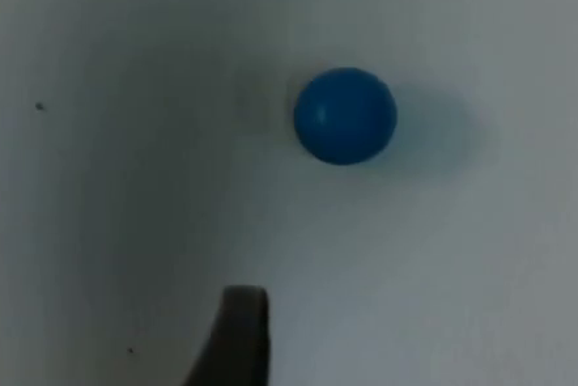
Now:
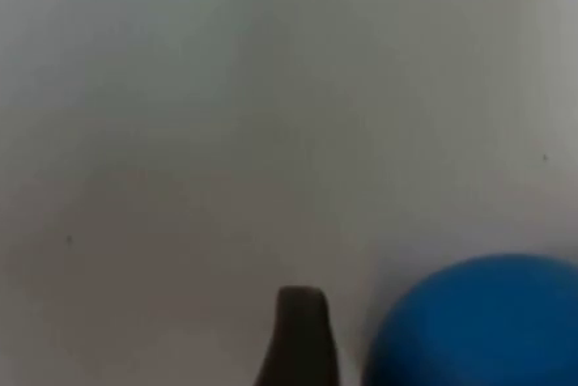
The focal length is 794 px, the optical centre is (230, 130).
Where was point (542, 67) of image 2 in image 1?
[361, 13]
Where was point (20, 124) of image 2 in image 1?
[174, 46]
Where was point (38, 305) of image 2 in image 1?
[181, 116]
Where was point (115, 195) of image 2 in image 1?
[209, 71]
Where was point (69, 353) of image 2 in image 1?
[194, 135]
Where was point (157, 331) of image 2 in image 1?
[227, 124]
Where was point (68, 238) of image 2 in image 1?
[192, 89]
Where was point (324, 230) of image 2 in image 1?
[289, 79]
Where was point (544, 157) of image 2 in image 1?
[367, 46]
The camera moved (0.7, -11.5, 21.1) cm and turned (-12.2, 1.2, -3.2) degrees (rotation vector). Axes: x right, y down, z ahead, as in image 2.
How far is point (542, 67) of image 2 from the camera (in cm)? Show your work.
Same point in image 1: (361, 13)
Lens distortion: small
Without the rotation = (361, 13) rotated by (12.2, -1.2, 3.2) degrees = (362, -160)
Shift in y = -160 − 67 = -227 px
Pixels from centre = -160 − 130 = -290 px
Depth = (focal length × move down − pixels from centre × move ahead) / shift = (794 × (-11.5) − (-290) × 21.1) / (-227) = (-9131 − (-6119)) / (-227) = -3012 / (-227) = 13.3 cm
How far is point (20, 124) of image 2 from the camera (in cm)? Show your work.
Same point in image 1: (174, 46)
Lens distortion: small
Without the rotation = (174, 46) rotated by (12.2, -1.2, 3.2) degrees = (164, -136)
Shift in y = -136 − 124 = -260 px
Pixels from centre = -136 − 130 = -266 px
Depth = (focal length × move down − pixels from centre × move ahead) / shift = (794 × (-11.5) − (-266) × 21.1) / (-260) = (-9131 − (-5612.6)) / (-260) = -3518.4 / (-260) = 13.5 cm
